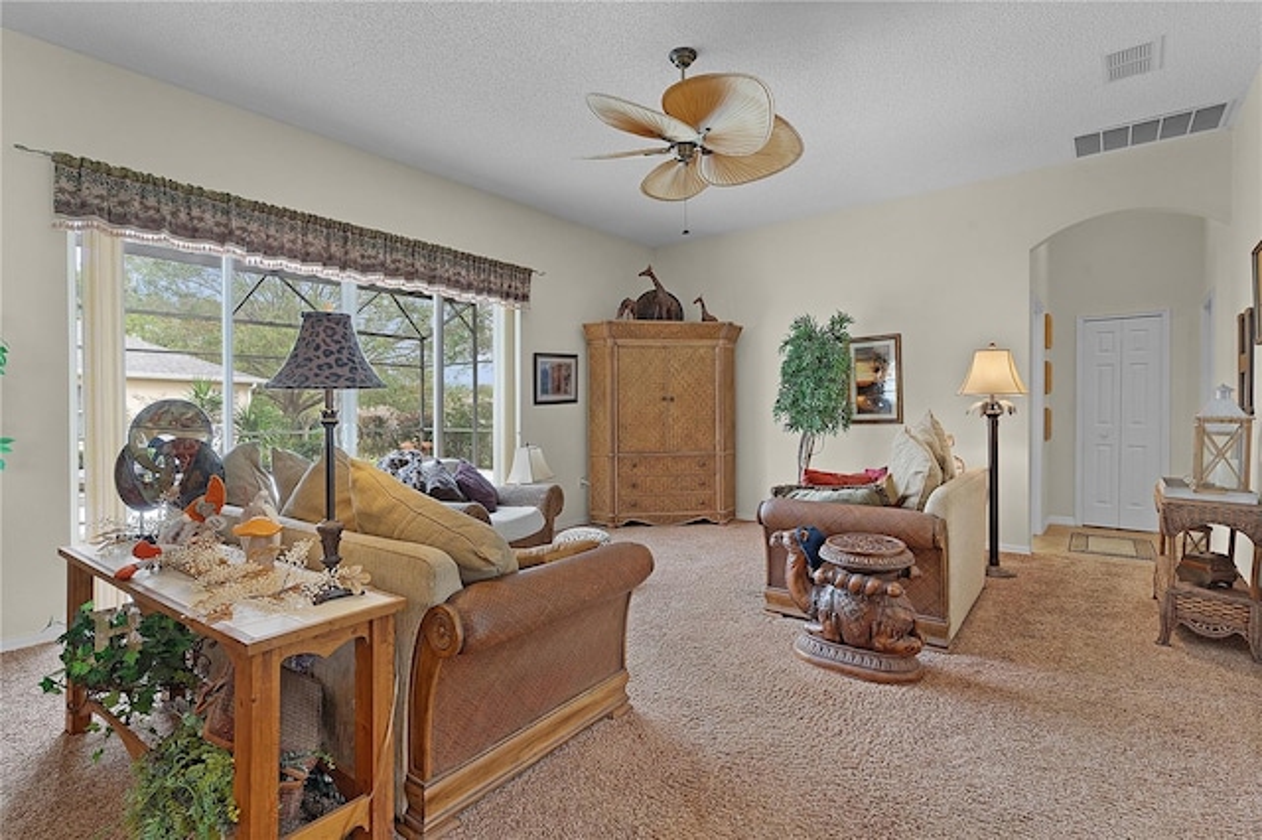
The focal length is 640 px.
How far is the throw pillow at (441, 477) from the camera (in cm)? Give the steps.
Opposite edges: (423, 462), (466, 500)
Real size ≈ 36.3 cm
Apparent size = √((466 − 423)² + (500 − 462)²) = 57 px
Distance = focal length × real size ÷ apparent size = 640 × 36.3 ÷ 57 = 407.6 cm
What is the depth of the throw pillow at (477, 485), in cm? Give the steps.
Opposite edges: (455, 467), (497, 509)
Real size ≈ 40.4 cm
Apparent size = √((497 − 455)² + (509 − 467)²) = 59 px
Distance = focal length × real size ÷ apparent size = 640 × 40.4 ÷ 59 = 438.2 cm
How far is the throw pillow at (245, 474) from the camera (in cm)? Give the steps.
Opposite edges: (236, 445), (251, 500)
Real size ≈ 25.2 cm
Apparent size = √((251 − 236)² + (500 − 445)²) = 57 px
Distance = focal length × real size ÷ apparent size = 640 × 25.2 ÷ 57 = 282.9 cm
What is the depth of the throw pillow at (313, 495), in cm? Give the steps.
Opposite edges: (343, 450), (343, 525)
Real size ≈ 26.5 cm
Apparent size = 525 − 450 = 75 px
Distance = focal length × real size ÷ apparent size = 640 × 26.5 ÷ 75 = 226.1 cm
